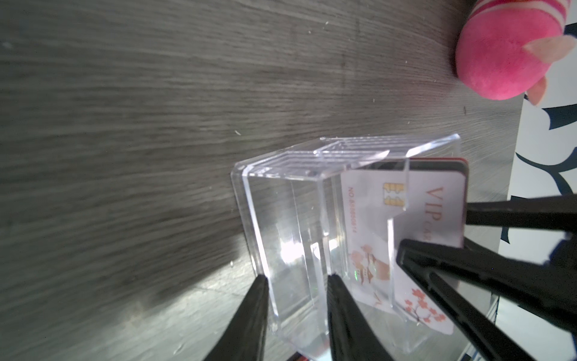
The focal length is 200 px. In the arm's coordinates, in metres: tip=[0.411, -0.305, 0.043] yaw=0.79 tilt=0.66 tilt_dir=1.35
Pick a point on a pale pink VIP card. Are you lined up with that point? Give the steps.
Pale pink VIP card: pixel (377, 192)
Going straight down, the gripper lands at: (264, 262)
Gap right in the image ≈ 0.048 m
Gap up in the image ≈ 0.040 m
Image right, in the arm's axes = (cos(yaw), sin(yaw)) = (cos(0.79), sin(0.79)) = (0.704, 0.710)
Image up, in the arm's axes = (-sin(yaw), cos(yaw)) = (-0.710, 0.704)
Move = gap right × image right + gap up × image up = 0.048 × (0.704, 0.710) + 0.040 × (-0.710, 0.704) = (0.005, 0.062) m
New position = tip + move = (0.411, -0.305) + (0.005, 0.062) = (0.416, -0.243) m
Distance to move = √(0.005² + 0.062²) = 0.062 m
Lined up (within 0.02 m)? 0.062 ≥ 0.02, so no
